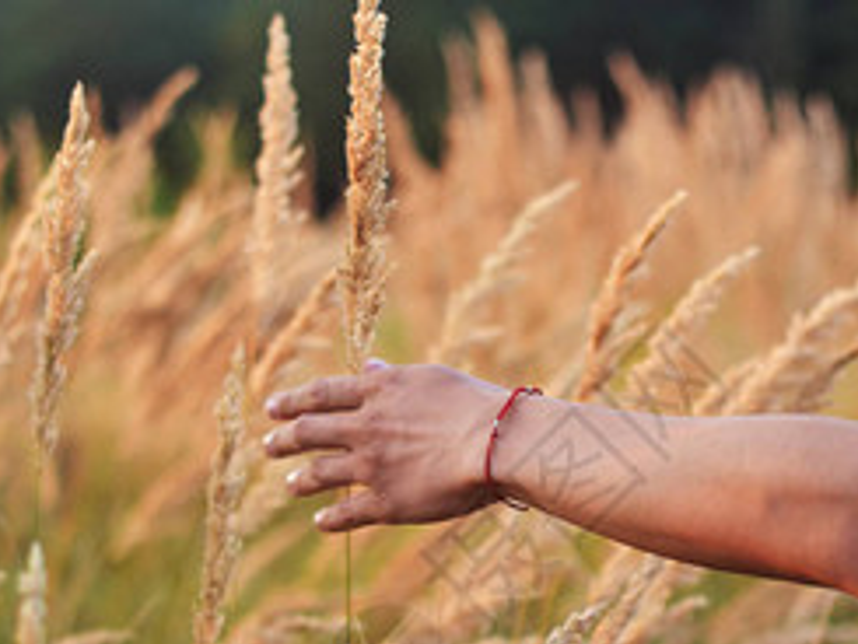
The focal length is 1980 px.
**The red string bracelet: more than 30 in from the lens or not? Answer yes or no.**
Yes.

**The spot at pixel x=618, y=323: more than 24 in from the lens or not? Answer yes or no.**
Yes.

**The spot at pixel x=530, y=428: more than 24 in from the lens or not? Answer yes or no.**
Yes.

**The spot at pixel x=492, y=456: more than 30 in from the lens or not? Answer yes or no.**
Yes.

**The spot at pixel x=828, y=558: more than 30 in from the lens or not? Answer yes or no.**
Yes.

